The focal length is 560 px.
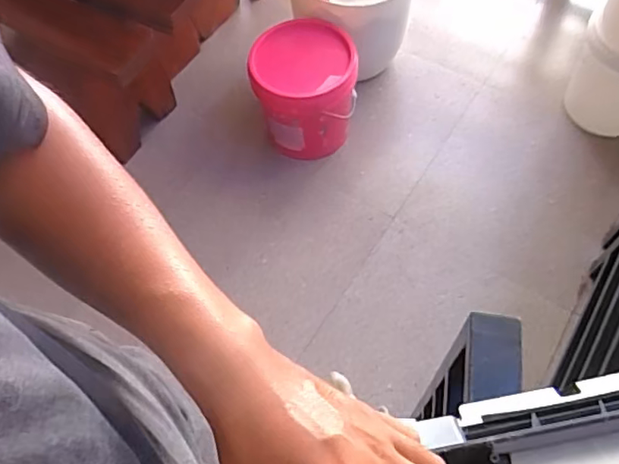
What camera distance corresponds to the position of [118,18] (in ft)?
4.60

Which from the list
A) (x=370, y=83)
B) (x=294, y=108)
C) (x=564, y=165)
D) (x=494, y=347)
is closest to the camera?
(x=494, y=347)

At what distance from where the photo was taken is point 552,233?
1.60 meters

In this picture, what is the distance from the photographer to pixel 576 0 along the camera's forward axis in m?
2.07

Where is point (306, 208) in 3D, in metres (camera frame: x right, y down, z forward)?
(-0.011, -0.074, 1.725)

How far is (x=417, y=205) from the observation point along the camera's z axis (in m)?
1.67

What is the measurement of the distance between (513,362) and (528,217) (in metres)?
1.20

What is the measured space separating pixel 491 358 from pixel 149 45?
119.8cm

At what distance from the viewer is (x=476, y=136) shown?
1820 mm

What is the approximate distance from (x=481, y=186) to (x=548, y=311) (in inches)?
17.44

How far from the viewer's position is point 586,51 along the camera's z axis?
1568mm

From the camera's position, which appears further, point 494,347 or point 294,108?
point 294,108

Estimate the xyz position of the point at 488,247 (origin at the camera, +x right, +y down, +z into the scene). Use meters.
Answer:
(0.514, 0.045, 1.600)

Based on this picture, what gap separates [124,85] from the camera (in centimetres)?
142.7

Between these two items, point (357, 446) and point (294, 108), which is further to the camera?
point (294, 108)

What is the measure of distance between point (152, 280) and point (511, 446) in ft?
0.84

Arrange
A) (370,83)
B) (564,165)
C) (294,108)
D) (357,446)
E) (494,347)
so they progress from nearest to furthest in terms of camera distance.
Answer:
(357,446) < (494,347) < (294,108) < (564,165) < (370,83)

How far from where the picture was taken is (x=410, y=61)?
76.21 inches

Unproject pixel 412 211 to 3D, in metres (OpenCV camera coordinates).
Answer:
(0.306, -0.062, 1.661)

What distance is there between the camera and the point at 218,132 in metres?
1.88

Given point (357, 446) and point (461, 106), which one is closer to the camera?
point (357, 446)

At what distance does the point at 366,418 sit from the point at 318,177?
1476 mm

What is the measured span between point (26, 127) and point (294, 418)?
22.2cm
